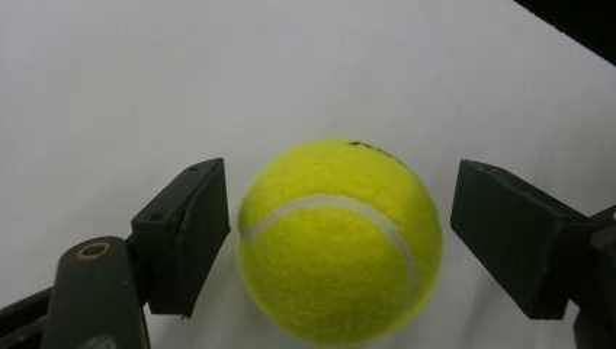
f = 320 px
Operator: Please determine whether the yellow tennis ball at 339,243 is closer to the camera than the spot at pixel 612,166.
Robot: yes
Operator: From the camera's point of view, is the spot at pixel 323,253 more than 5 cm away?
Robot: yes
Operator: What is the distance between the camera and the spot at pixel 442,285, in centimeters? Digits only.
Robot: 14.8
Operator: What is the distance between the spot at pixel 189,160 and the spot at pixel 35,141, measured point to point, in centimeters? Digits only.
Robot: 6.0
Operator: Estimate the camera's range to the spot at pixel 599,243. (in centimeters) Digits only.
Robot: 6.4
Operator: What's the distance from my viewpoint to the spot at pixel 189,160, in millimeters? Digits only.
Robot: 140
